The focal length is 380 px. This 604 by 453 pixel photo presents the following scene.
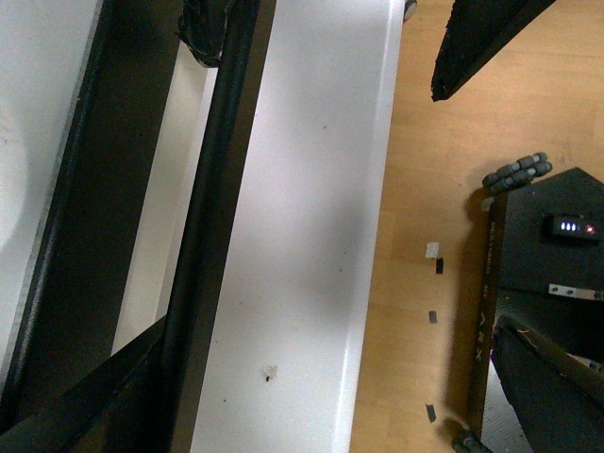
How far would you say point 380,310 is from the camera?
0.946 m

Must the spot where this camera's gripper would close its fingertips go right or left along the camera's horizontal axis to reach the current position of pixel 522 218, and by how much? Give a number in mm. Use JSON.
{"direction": "right", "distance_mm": 457}

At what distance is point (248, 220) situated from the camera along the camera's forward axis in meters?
0.254

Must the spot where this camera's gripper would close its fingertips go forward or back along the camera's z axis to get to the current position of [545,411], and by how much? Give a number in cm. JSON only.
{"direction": "back", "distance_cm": 2.1}

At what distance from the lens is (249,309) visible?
0.247 meters

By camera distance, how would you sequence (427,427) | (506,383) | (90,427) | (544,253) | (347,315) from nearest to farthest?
(90,427) → (506,383) → (347,315) → (544,253) → (427,427)

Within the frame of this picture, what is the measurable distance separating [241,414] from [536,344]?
200 mm

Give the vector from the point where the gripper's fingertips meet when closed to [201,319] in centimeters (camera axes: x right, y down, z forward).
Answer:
(-3.1, -0.2, -2.0)

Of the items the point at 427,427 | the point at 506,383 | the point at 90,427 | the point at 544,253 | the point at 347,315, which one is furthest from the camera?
the point at 427,427

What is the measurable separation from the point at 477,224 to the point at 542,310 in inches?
9.80

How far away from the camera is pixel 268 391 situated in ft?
0.779

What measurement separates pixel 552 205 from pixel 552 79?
0.381 metres

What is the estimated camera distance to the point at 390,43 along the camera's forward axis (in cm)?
25.6

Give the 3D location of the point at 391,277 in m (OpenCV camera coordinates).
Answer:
(0.225, 0.116, 0.948)

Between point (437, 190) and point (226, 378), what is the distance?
0.835 metres

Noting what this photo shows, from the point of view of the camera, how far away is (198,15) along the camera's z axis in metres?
0.097

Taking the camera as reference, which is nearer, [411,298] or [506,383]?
[506,383]

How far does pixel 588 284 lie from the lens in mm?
757

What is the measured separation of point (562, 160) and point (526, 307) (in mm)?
398

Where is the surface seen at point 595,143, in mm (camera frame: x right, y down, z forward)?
(718, -215, 910)

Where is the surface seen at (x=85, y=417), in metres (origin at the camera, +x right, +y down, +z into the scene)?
(-0.036, 0.031, 0.063)

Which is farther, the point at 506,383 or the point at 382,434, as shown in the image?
the point at 382,434

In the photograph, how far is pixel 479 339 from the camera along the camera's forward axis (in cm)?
87.6

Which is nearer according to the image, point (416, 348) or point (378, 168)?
point (378, 168)

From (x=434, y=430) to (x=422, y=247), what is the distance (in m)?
0.443

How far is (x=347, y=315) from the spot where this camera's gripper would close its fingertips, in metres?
0.139

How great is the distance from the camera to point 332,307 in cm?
23.8
